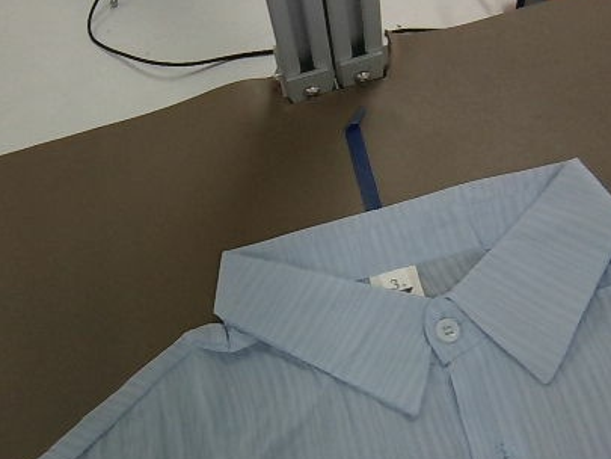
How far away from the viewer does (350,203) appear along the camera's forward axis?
40.9cm

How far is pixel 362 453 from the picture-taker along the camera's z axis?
0.34m

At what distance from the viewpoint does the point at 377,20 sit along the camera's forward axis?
1.331ft

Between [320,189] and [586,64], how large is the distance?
0.18 m

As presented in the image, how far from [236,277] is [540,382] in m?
0.17

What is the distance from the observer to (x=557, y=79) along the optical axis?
0.43 m

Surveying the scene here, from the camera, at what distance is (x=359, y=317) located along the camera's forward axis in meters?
0.37

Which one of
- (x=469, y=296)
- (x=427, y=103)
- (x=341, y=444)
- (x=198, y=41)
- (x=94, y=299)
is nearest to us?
(x=341, y=444)

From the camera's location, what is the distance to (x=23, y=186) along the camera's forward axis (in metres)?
0.45

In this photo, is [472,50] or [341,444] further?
[472,50]

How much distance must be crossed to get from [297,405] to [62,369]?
0.448ft

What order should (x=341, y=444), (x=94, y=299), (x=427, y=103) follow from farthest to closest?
1. (x=427, y=103)
2. (x=94, y=299)
3. (x=341, y=444)

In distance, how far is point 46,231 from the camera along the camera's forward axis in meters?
0.43

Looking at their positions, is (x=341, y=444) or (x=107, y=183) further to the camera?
(x=107, y=183)

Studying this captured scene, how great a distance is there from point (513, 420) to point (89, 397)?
0.22 m

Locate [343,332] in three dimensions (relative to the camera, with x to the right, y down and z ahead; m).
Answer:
(0.020, 0.055, 0.369)

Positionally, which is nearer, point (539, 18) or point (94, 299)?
point (94, 299)

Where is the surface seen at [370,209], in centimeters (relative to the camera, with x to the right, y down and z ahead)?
(3.7, -1.2, 40.5)

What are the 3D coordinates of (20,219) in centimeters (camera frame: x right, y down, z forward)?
(-18.4, -0.6, 44.0)

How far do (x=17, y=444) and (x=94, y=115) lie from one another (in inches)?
13.30

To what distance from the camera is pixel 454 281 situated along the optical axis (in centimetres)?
37.6

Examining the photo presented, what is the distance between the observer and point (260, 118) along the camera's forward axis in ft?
1.47

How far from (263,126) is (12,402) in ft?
0.73
